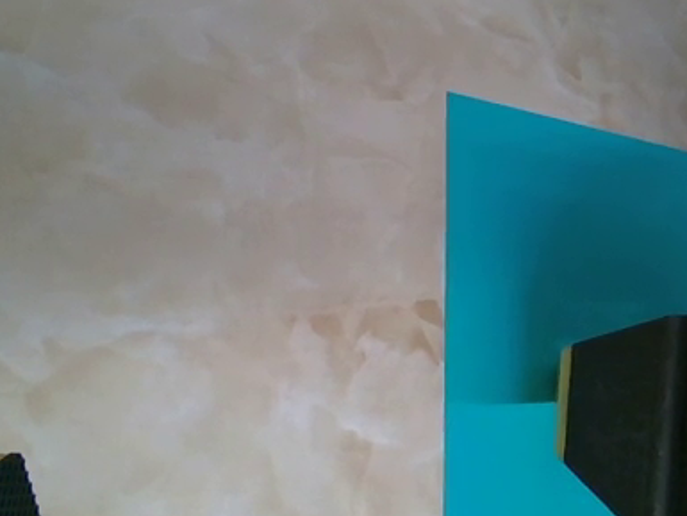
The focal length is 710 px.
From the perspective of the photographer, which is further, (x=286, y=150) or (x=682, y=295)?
(x=682, y=295)

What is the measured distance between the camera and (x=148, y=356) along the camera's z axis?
0.18 metres

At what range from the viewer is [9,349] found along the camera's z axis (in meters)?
0.16

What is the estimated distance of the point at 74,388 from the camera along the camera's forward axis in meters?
0.17

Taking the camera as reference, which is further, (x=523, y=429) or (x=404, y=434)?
(x=523, y=429)

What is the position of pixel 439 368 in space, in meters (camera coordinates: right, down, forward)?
(0.031, 0.035, 0.222)

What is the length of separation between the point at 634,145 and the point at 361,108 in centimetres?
12.8

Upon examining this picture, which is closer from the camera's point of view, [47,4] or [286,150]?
[47,4]

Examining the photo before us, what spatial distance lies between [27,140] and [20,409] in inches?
2.50

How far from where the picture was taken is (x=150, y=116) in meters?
0.18

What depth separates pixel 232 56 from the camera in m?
0.20

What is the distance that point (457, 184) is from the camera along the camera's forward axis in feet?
0.76

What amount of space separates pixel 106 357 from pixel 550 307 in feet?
0.49

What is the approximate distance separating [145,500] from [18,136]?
0.307ft

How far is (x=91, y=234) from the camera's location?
175 mm

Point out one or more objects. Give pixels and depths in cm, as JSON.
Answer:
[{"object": "sheet", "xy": [596, 252], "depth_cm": 26.2}]

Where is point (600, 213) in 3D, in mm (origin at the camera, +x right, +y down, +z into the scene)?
(99, -17, 265)

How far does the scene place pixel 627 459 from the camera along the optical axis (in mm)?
190
